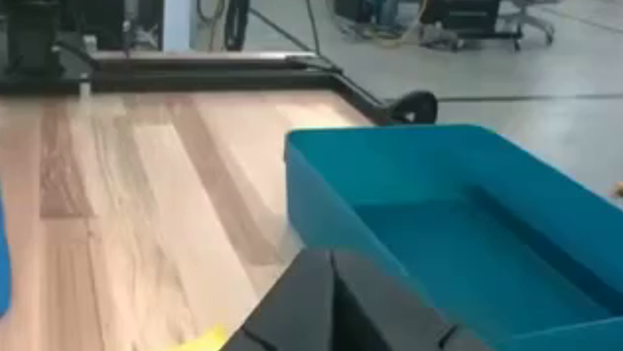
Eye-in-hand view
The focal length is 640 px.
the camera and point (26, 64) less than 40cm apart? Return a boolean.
false

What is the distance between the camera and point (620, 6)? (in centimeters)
589.9cm

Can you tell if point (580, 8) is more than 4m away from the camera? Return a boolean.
true

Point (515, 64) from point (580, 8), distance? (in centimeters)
177.3cm

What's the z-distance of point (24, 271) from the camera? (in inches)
15.5in

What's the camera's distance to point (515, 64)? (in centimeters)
441.7cm

